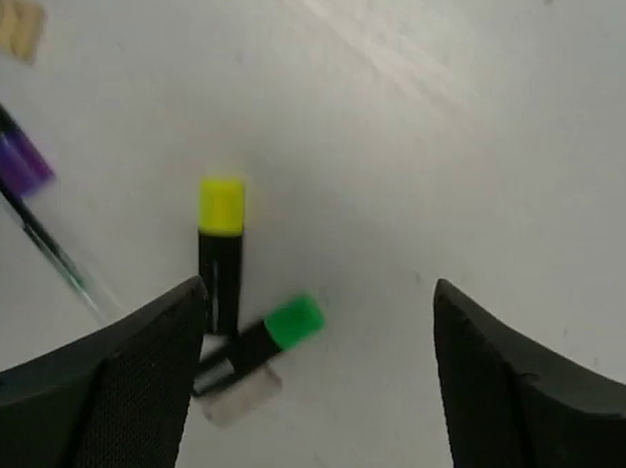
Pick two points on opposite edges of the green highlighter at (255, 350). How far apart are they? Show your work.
Physical span ≈ 2.6 cm
Opposite edges: (243, 331), (264, 364)
Span in the image = √((264 − 243)² + (364 − 331)²) = 39 px
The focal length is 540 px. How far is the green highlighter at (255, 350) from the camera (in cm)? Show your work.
Depth = focal length × physical span ÷ span in the image = 540 × 2.6 ÷ 39 = 36.0 cm
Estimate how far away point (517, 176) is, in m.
0.35
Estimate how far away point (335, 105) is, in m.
0.34
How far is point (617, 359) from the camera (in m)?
0.38
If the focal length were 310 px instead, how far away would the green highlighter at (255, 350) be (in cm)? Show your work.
Depth = focal length × physical span ÷ span in the image = 310 × 2.6 ÷ 39 = 20.7 cm
